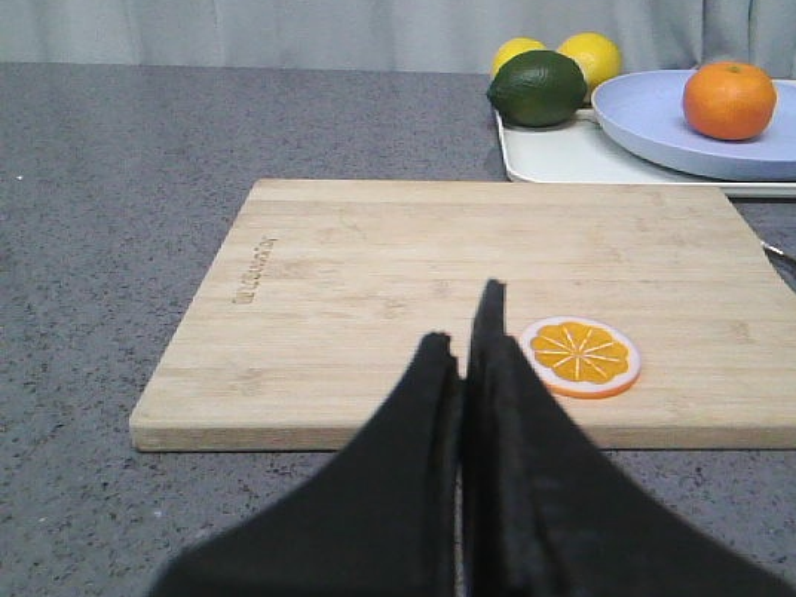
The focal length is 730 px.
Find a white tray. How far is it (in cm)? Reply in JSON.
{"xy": [575, 150], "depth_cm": 62.0}
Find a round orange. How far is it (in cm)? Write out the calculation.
Position in the image: (731, 97)
Edges: (683, 94), (774, 106)
Apparent span = sqrt((774 - 683)^2 + (106 - 94)^2) = 92 px
Real span ≈ 7.3 cm
Distance from the camera = focal length * real span / apparent span = 730 * 7.3 / 92 = 57.9 cm
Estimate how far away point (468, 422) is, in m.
0.12
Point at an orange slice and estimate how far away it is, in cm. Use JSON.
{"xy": [579, 357], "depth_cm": 34.3}
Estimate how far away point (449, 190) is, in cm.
50.5
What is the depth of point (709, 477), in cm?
30.8
